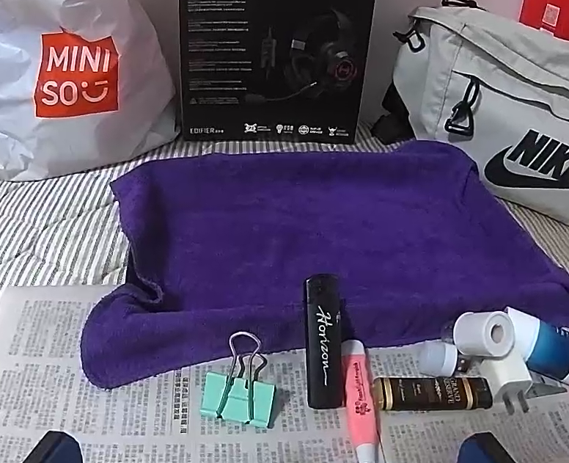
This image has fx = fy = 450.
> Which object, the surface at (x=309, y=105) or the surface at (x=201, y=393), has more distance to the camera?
the surface at (x=309, y=105)
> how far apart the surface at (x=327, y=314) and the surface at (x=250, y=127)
32.5 cm
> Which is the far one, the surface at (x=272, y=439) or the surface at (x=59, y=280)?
the surface at (x=59, y=280)
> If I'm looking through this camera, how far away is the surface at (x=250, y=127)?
52.7 cm
